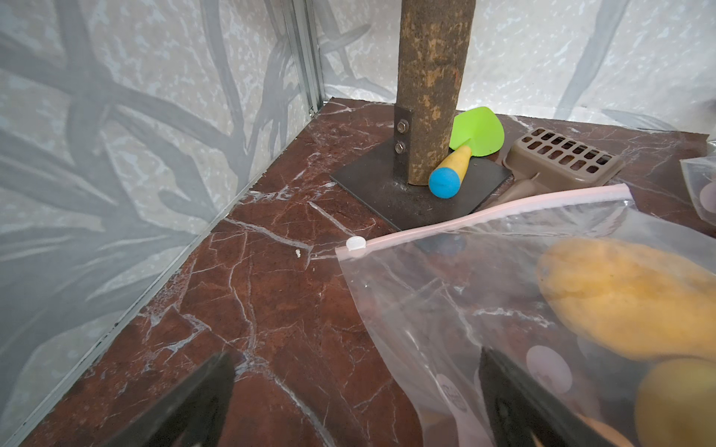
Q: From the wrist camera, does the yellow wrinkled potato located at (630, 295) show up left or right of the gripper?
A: right
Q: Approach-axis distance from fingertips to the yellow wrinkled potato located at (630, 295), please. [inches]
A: 1.4
